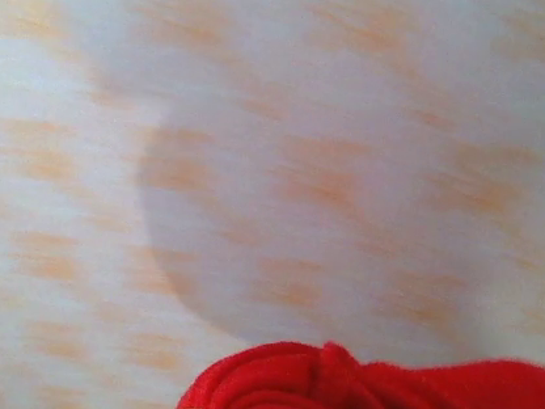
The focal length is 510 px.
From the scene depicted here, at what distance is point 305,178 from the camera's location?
0.322 meters

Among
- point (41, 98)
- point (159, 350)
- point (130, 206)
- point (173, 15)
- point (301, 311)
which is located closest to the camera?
point (173, 15)

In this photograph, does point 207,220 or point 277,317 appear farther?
point 277,317

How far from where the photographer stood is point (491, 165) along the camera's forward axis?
0.305m

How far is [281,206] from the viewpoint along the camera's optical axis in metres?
0.335

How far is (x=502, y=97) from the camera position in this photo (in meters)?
0.285

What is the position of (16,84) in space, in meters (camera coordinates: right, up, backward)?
(-0.160, 0.075, -0.311)

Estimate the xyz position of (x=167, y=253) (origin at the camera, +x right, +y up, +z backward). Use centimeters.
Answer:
(-7.7, -3.6, -36.6)

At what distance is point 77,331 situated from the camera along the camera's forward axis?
16.61 inches

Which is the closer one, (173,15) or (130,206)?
(173,15)

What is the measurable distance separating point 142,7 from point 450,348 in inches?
12.14

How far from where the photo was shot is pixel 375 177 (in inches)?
12.48

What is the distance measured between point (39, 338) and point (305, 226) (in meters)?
0.270

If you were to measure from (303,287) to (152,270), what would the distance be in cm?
11.2

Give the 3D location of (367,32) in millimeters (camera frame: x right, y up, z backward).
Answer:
(48, 88, -276)

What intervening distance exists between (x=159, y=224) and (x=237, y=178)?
6.9 centimetres

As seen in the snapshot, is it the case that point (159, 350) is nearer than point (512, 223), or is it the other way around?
point (512, 223)

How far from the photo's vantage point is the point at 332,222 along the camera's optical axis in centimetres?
33.6

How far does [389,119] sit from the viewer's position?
11.72 inches

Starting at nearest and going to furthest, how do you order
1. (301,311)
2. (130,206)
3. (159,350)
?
(130,206) < (301,311) < (159,350)

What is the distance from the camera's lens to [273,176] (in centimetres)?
32.4

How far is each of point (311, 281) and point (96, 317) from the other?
0.184 metres

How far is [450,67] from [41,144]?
252 mm
